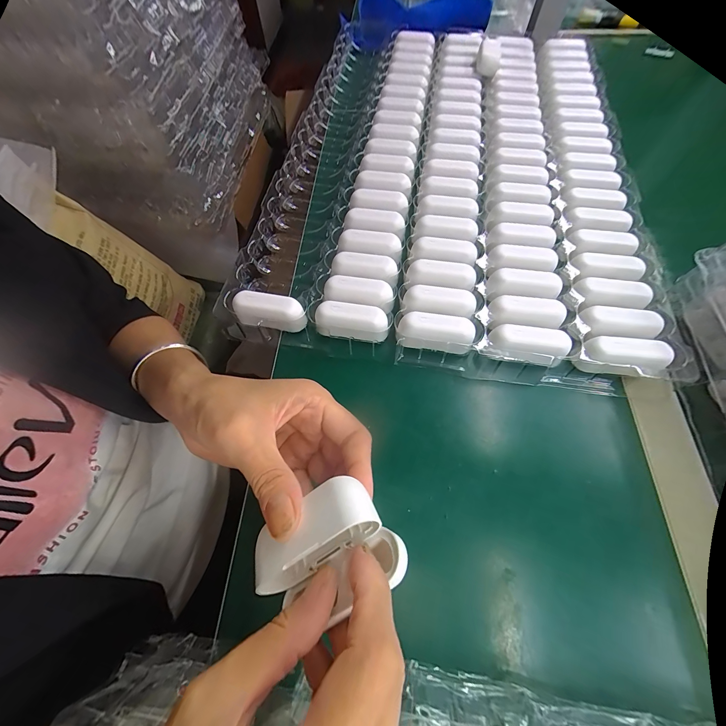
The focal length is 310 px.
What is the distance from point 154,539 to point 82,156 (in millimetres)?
786

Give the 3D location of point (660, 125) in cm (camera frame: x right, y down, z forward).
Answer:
(62.0, -49.5, 64.3)

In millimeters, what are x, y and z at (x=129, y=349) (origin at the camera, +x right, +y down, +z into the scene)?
(-195, -11, 258)

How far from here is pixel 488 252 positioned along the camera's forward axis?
0.291 metres

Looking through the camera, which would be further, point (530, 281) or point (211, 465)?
point (211, 465)

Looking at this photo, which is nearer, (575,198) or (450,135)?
(575,198)

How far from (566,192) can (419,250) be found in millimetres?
177

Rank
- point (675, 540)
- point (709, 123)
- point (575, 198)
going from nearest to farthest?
1. point (675, 540)
2. point (575, 198)
3. point (709, 123)

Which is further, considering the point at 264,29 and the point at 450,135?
the point at 264,29

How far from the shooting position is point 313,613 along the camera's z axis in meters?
0.128

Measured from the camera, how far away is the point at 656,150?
694 millimetres

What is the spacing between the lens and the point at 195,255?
2.977ft

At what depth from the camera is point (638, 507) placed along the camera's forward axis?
253 mm

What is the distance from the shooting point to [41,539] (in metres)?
0.179

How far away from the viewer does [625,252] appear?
28.5 centimetres

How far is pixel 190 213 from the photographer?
0.791 metres

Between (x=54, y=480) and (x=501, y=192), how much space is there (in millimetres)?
435

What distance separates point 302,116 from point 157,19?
43.2 centimetres

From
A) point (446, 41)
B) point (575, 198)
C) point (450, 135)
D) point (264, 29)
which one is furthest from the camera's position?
point (264, 29)

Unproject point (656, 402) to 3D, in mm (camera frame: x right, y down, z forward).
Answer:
(238, 32, 250)

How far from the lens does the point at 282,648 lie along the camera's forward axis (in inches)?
4.69

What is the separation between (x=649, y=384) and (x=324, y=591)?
0.289 meters

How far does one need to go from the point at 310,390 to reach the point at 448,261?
0.607ft
